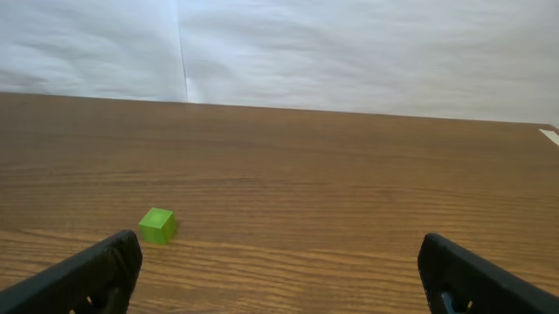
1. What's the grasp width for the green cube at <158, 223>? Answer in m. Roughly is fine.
around 0.04 meters
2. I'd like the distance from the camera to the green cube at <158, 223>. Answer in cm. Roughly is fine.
around 30 centimeters
